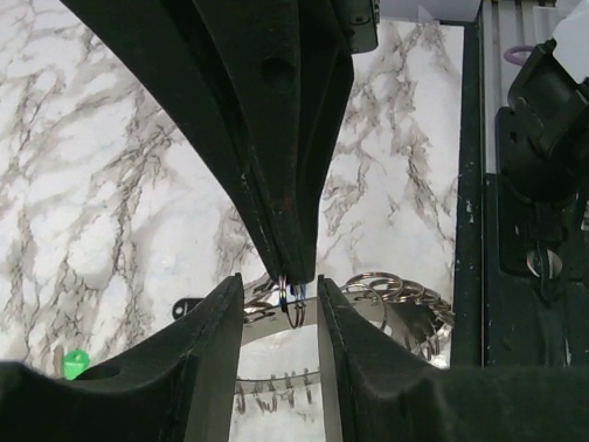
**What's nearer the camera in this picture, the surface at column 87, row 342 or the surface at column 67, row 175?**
surface at column 87, row 342

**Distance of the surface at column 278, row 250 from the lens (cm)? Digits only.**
14.8

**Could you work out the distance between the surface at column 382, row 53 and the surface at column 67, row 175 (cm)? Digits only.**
39.0

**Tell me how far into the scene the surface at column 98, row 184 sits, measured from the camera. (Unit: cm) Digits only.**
47.5

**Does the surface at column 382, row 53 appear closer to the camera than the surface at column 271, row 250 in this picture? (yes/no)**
no

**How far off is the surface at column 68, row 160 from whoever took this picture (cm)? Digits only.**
49.4

